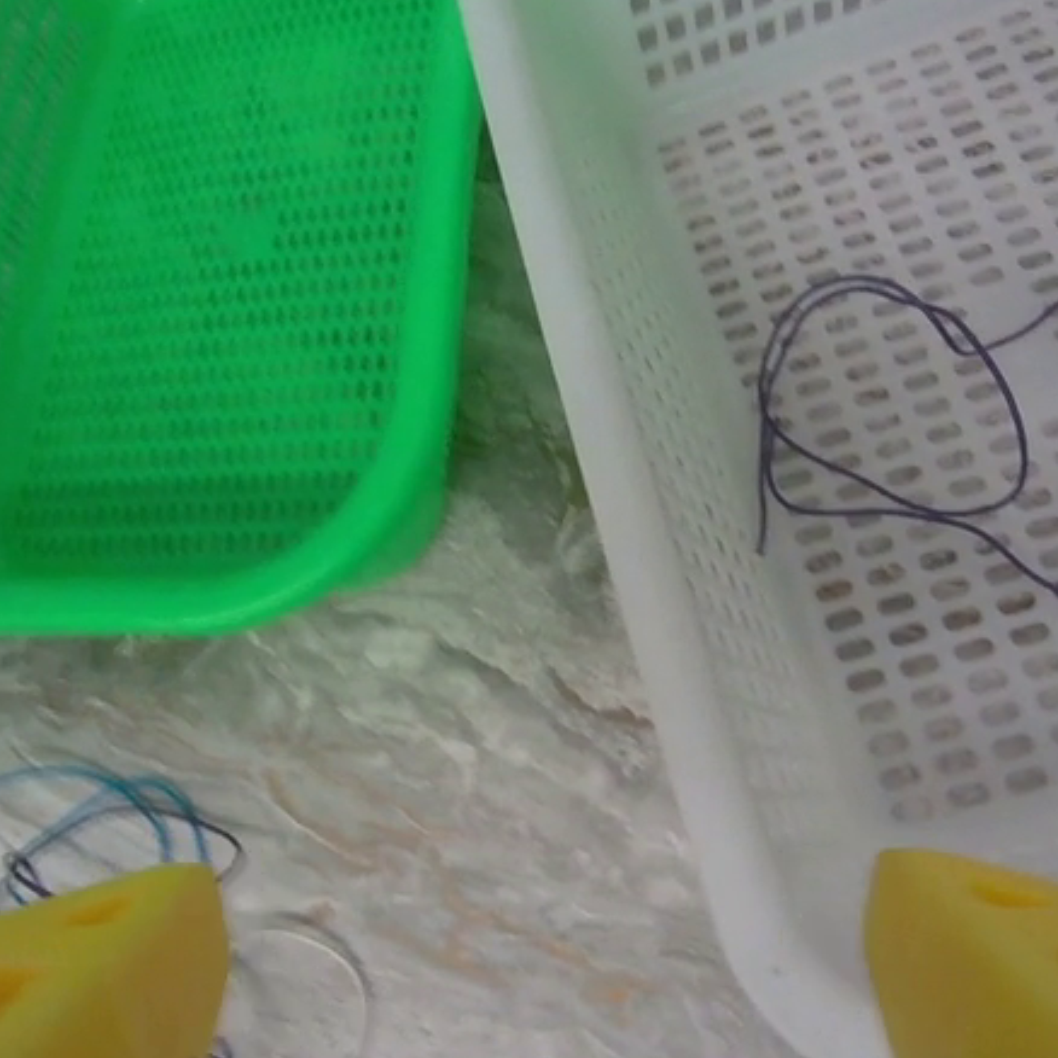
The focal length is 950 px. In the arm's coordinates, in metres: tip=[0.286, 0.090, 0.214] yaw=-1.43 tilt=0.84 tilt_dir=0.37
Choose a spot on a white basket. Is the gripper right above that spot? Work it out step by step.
White basket: pixel (1001, 138)
Going straight down, the gripper lands at: (717, 901)
Offset right in the image ≈ 0.119 m
Offset up in the image ≈ 0.240 m
Image right, in the arm's axes = (cos(yaw), sin(yaw)) = (cos(-1.43), sin(-1.43)) = (0.140, -0.990)
Image up, in the arm's axes = (-sin(yaw), cos(yaw)) = (0.990, 0.140)
Move = offset right × image right + offset up × image up = 0.119 × (0.140, -0.990) + 0.240 × (0.990, 0.140) = (0.254, -0.084) m
Target = tip + move = (0.286, 0.090) + (0.254, -0.084) = (0.540, 0.006) m
Distance to move = √(0.254² + (-0.084)²) = 0.268 m
Lined up (within 0.02 m)? 0.268 ≥ 0.02, so no
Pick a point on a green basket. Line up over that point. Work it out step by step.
Green basket: pixel (114, 228)
Going straight down, the gripper lands at: (717, 901)
Offset right in the image ≈ -0.235 m
Offset up in the image ≈ 0.282 m
Image right, in the arm's axes = (cos(yaw), sin(yaw)) = (cos(-1.43), sin(-1.43)) = (0.140, -0.990)
Image up, in the arm's axes = (-sin(yaw), cos(yaw)) = (0.990, 0.140)
Move = offset right × image right + offset up × image up = -0.235 × (0.140, -0.990) + 0.282 × (0.990, 0.140) = (0.246, 0.272) m
Target = tip + move = (0.286, 0.090) + (0.246, 0.272) = (0.532, 0.362) m
Distance to move = √(0.246² + 0.272²) = 0.367 m
Lined up to begin with (within 0.02 m)? 0.367 ≥ 0.02, so no
